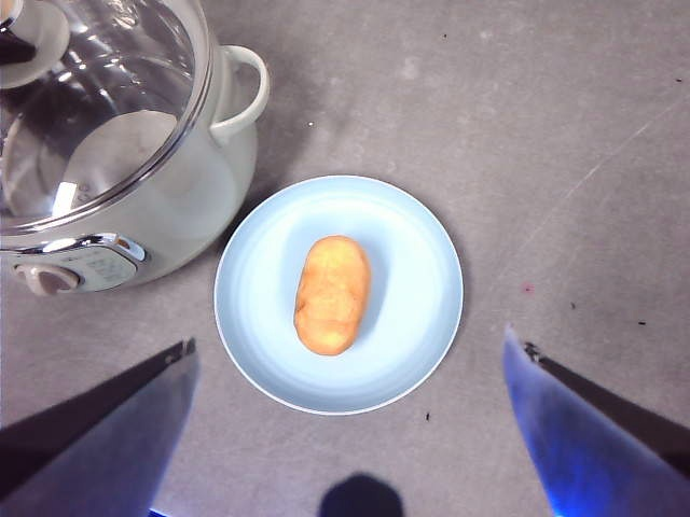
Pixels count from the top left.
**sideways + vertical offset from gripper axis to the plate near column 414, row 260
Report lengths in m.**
In the end effector's frame, pointing the fingers straight at the plate near column 414, row 260 calls for a shift of 0.053 meters right and 0.081 meters down.

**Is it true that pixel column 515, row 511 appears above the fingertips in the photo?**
No.

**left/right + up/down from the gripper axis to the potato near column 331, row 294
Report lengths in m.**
It's 0.016 meters left and 0.082 meters down in the gripper's frame.

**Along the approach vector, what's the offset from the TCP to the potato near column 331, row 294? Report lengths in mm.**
Something like 206 millimeters.

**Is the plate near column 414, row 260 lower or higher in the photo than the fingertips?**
In the photo, the plate near column 414, row 260 appears higher than the fingertips.

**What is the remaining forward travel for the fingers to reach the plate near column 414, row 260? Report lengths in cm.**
It's 27.1 centimeters.

